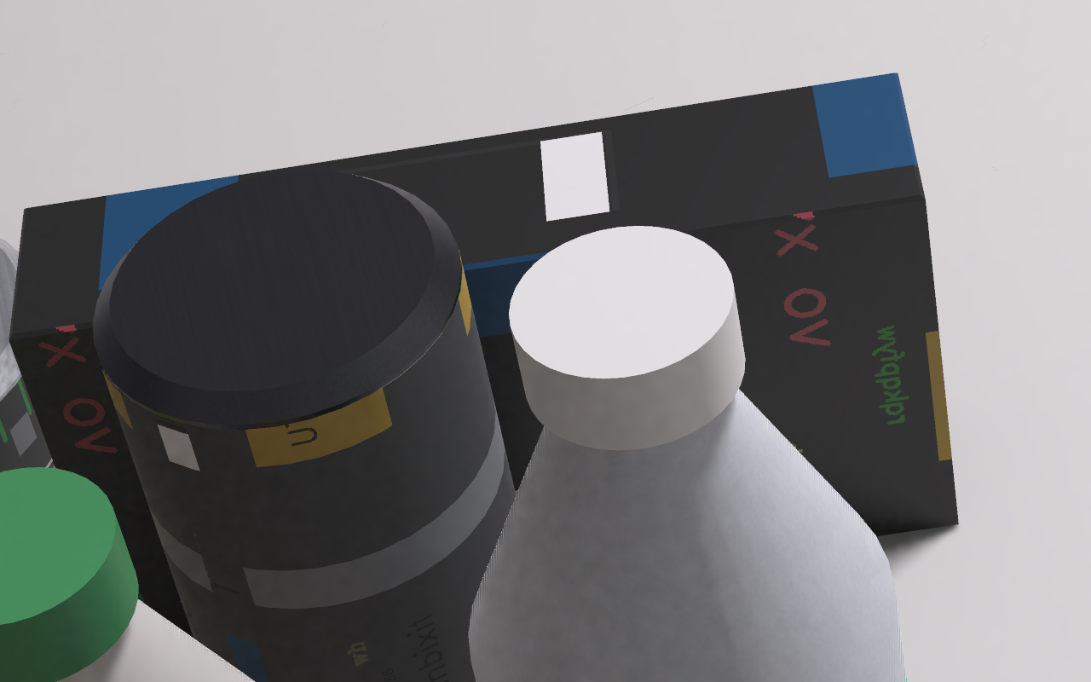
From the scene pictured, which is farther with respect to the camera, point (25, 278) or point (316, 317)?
point (25, 278)

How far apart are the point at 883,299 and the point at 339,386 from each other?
12.7cm

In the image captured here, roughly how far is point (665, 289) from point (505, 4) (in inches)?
15.88

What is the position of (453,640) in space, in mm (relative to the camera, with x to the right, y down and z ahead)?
(-17, 55, 583)

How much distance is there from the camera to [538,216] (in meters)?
0.61

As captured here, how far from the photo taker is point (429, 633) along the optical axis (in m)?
0.58

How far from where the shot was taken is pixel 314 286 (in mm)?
555

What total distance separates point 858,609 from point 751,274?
16.9cm

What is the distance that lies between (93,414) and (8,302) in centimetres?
8.8

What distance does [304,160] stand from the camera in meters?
0.78

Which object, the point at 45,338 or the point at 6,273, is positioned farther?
the point at 6,273

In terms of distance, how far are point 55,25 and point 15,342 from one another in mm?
247

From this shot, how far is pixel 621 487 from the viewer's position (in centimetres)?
42.7

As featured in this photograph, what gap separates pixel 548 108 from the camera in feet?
2.56

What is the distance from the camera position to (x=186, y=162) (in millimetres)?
789

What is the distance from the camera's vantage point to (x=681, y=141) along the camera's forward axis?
0.62 m

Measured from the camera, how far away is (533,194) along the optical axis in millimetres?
616

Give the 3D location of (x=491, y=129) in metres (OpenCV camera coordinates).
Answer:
(-0.013, -0.052, 0.779)

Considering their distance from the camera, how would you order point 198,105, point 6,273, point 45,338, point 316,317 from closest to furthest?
point 316,317, point 45,338, point 6,273, point 198,105

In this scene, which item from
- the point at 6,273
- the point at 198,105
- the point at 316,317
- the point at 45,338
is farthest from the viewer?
the point at 198,105

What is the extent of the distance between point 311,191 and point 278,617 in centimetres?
7.7

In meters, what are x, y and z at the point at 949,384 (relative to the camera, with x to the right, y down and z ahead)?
(0.087, 0.009, 0.688)
